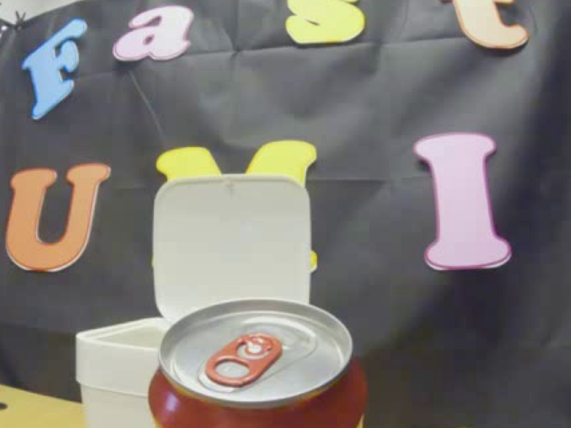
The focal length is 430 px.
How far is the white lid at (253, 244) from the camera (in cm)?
53.2
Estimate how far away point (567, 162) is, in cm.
67.5
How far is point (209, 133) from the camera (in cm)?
89.9
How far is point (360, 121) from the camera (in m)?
0.829
